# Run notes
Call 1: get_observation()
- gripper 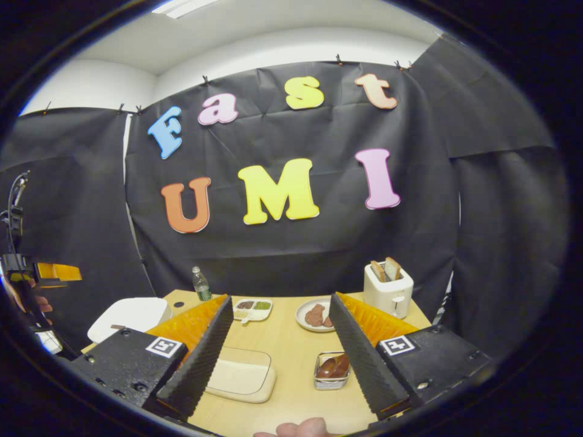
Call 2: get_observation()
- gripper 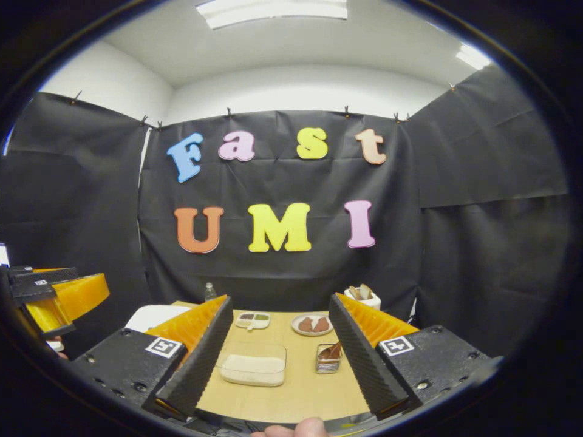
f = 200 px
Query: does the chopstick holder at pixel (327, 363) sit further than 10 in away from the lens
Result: Yes
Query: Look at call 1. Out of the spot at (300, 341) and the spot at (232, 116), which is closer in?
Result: The spot at (300, 341)
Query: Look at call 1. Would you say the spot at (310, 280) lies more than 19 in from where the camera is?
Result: Yes
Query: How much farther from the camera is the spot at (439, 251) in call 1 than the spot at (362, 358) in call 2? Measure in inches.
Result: 28.5 in
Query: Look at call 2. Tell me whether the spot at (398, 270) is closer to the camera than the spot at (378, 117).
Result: Yes
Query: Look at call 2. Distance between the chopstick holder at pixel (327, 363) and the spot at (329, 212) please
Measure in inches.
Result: Roughly 35.3 in
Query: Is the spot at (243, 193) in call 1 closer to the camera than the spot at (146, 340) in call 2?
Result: No
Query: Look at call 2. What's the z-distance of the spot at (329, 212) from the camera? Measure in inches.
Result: Roughly 44.8 in
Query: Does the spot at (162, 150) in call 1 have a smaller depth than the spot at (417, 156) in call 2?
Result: Yes
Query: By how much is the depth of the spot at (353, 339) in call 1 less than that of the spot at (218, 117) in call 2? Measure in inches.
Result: 41.5 in
